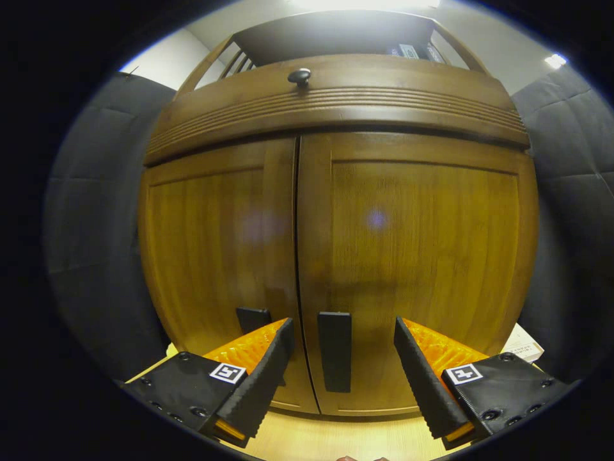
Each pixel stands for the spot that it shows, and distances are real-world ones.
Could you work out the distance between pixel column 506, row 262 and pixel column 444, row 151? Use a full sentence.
Pixel column 506, row 262 and pixel column 444, row 151 sit about 15.0 centimetres from each other.
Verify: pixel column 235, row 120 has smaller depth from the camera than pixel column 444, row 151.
no
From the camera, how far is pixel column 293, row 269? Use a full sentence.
The range from the camera to pixel column 293, row 269 is 19.8 centimetres.
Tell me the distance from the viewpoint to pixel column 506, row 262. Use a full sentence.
By my estimate, pixel column 506, row 262 is 13.4 centimetres from the camera.
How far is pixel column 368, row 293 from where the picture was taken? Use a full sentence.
The estimated depth of pixel column 368, row 293 from the camera is 17.9 centimetres.
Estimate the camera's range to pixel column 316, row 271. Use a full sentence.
The depth at pixel column 316, row 271 is 19.1 centimetres.
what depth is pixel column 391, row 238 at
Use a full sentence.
Measured from the camera, pixel column 391, row 238 is 17.0 centimetres away.
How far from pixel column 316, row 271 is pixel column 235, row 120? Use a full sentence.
From pixel column 235, row 120 to pixel column 316, row 271 it is 20.9 centimetres.
